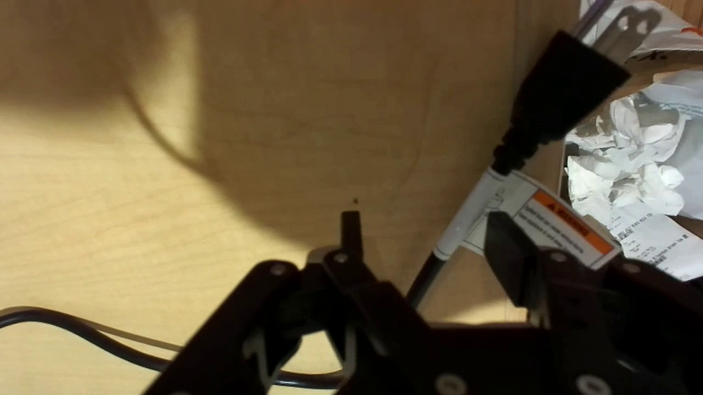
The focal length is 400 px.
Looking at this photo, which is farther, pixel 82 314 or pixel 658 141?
pixel 658 141

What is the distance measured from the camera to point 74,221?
22.2cm

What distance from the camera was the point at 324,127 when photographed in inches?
6.86

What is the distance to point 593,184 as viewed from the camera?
1.682 feet

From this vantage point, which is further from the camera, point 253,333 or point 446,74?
point 446,74

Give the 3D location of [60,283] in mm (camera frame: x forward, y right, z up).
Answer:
(253, -185, -54)

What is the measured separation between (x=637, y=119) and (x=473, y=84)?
1.195 feet

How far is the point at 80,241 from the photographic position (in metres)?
0.231

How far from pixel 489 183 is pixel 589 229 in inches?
1.64

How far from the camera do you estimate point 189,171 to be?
195 mm

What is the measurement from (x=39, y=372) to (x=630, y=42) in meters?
0.431

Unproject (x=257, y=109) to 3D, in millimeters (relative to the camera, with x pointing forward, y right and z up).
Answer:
(173, -42, 38)

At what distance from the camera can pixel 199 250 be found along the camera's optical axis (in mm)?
223

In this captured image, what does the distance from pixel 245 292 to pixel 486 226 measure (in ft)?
0.359

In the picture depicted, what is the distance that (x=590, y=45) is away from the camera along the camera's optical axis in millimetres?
145

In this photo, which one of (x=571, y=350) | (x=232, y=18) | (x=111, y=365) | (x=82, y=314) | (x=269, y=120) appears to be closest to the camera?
(x=571, y=350)

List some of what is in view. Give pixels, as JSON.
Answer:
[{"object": "black cable", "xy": [82, 329]}]

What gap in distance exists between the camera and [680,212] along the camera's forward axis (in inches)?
20.44
